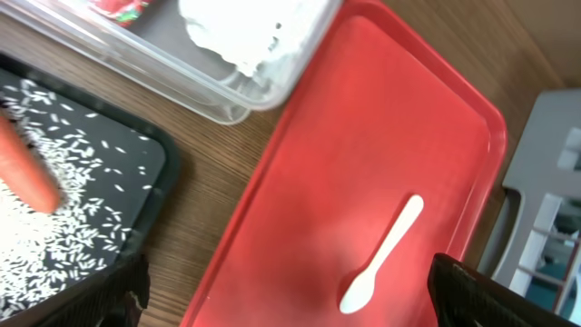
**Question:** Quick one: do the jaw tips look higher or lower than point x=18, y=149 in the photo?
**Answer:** In the photo, the jaw tips appear lower than point x=18, y=149.

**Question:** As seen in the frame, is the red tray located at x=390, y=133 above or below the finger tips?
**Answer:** The red tray located at x=390, y=133 appears above the finger tips in the frame.

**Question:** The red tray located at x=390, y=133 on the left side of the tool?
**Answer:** No.

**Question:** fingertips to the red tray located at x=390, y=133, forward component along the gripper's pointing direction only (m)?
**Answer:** Ignoring sideways offset, the red tray located at x=390, y=133 is ahead of the fingertips along the gripper's pointing direction by 0.243 meters.

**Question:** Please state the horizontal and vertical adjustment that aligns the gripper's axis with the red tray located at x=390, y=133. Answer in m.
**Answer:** Aligning the claw with the red tray located at x=390, y=133 in gripper coordinates takes 0.113 meters right and 0.042 meters down.

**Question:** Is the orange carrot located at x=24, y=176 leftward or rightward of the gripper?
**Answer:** With respect to the fingers, the orange carrot located at x=24, y=176 is located on the left.

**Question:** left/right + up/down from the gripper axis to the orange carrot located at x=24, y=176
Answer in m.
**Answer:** Aligning the claw with the orange carrot located at x=24, y=176 in the end effector's frame takes 0.178 meters left and 0.021 meters down.

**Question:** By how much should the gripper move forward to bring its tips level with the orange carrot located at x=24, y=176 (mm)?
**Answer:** The forward distance from the fingertips along the gripper's pointing direction to the orange carrot located at x=24, y=176 is 101 millimeters.

